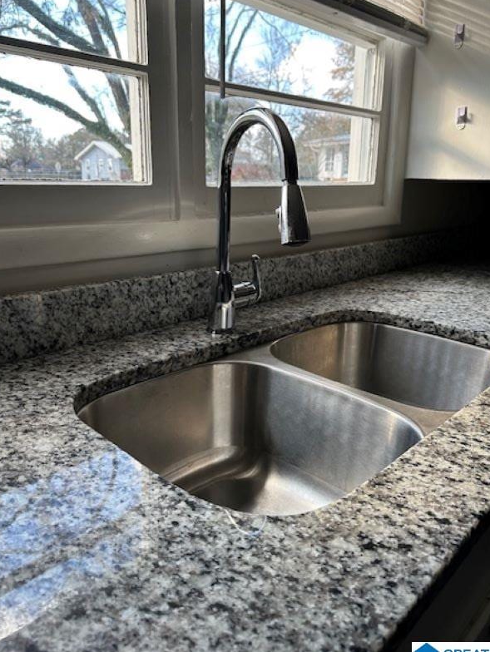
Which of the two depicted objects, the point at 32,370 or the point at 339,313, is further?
the point at 339,313

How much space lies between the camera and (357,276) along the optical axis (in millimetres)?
1421

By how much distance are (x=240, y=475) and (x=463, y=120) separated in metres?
1.18

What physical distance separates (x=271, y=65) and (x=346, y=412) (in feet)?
2.79

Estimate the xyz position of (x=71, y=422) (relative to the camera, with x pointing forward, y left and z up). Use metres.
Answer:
(0.59, 0.20, -0.11)

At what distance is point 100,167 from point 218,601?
763mm

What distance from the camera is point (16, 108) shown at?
792 millimetres

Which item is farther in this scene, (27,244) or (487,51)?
(487,51)

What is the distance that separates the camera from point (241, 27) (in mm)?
1096

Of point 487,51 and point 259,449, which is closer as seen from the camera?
point 259,449

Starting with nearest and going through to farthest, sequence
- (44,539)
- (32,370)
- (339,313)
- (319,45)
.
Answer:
(44,539), (32,370), (339,313), (319,45)

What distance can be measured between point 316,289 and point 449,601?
898mm

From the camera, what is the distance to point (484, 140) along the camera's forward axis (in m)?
1.39

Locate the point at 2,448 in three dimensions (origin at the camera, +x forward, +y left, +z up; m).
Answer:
(0.53, 0.25, -0.13)

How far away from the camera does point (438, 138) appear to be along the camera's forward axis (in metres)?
1.50

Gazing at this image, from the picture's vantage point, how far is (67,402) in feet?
2.10

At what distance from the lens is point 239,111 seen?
111cm

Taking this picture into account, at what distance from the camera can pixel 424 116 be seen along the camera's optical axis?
59.6 inches

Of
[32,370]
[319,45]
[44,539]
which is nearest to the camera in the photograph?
[44,539]

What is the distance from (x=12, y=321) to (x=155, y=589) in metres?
0.52

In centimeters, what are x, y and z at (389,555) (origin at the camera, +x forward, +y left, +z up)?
(39, -11, -17)

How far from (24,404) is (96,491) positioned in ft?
0.74

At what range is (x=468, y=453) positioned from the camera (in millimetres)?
532
